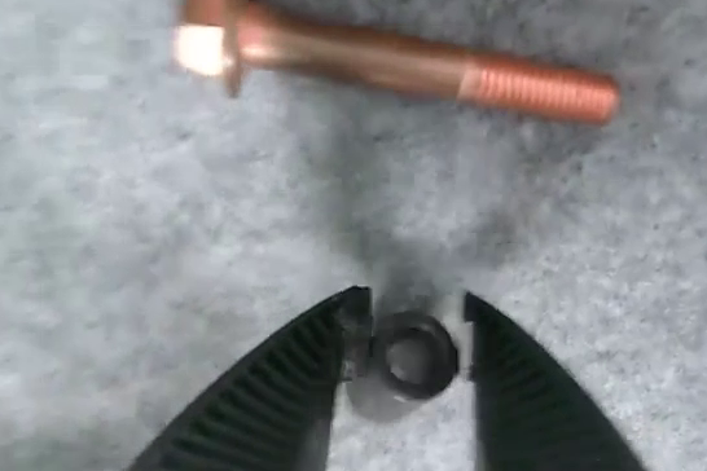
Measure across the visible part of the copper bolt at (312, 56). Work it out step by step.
Actual size ≈ 6.5 cm
Edges: (178, 20), (552, 120)
Size in pixels = √((552 - 178)² + (120 - 20)²) = 387 px
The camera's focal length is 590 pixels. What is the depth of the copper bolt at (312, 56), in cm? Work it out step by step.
Depth = focal length · actual size / size in pixels = 590 · 6.5 / 387 = 9.9 cm
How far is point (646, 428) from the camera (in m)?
0.162
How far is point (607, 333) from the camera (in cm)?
14.2
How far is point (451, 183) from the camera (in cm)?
11.8
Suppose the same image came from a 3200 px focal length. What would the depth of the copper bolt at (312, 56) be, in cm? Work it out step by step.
Depth = focal length · actual size / size in pixels = 3200 · 6.5 / 387 = 53.7 cm
